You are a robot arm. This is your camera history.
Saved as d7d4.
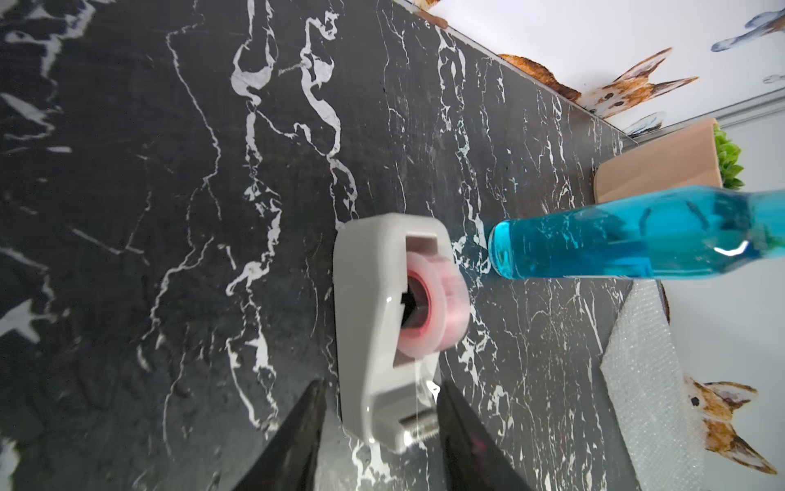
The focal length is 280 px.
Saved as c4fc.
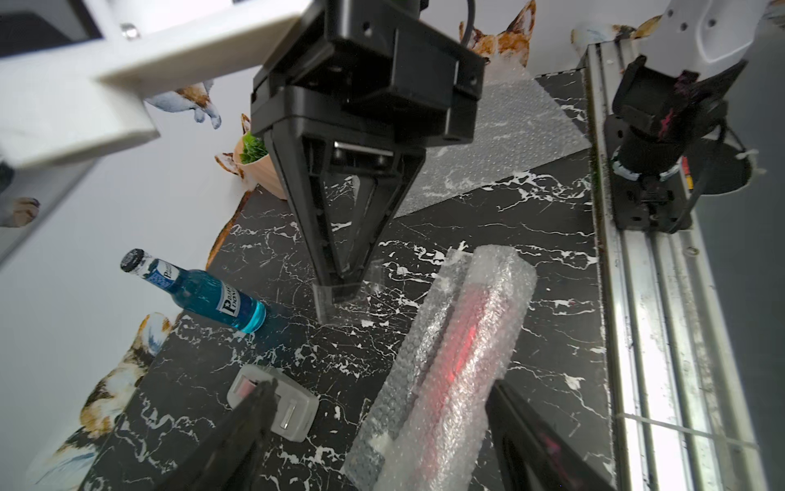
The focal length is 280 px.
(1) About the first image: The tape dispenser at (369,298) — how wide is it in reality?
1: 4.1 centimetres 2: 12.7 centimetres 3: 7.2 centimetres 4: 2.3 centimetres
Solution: 3: 7.2 centimetres
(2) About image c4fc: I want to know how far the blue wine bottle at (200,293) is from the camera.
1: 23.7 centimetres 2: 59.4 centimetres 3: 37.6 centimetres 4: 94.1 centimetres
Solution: 3: 37.6 centimetres
